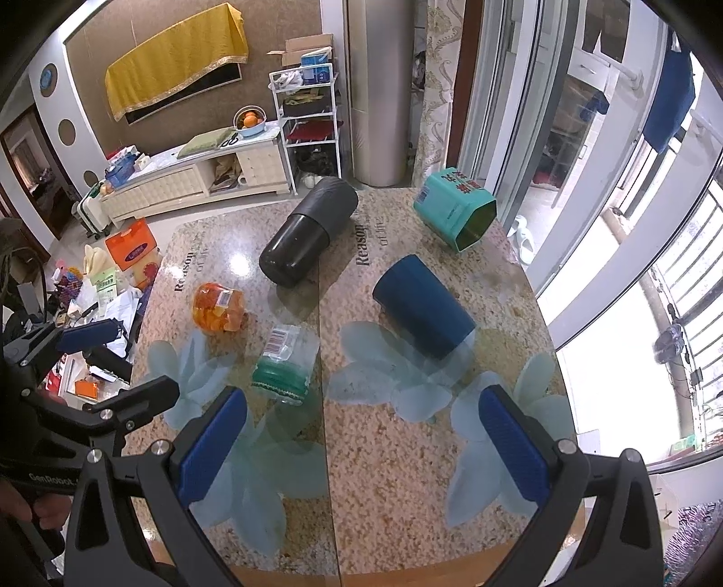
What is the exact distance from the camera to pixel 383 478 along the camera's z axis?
0.263 metres

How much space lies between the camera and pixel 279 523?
0.234 meters

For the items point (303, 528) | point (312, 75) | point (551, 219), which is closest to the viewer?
point (303, 528)

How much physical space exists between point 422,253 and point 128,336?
2.884ft

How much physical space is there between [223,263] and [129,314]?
0.599 meters

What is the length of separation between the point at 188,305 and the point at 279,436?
256 millimetres

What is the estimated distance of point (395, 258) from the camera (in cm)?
41.2

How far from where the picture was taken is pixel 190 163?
135.0cm

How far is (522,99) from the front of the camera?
0.674 m

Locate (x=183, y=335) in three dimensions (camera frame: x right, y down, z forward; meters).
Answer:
(-0.274, 0.042, 0.355)

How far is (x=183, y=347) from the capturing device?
1.136 ft

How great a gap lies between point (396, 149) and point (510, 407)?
165.8cm

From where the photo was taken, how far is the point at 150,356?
33.7cm

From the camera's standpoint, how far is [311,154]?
155.9 centimetres

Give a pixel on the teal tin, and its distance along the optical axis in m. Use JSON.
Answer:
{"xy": [454, 211], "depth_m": 0.352}

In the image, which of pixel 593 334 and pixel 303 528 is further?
pixel 593 334

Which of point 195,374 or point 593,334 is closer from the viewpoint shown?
point 195,374

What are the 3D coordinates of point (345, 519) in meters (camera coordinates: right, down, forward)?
(-0.020, 0.232, 0.239)
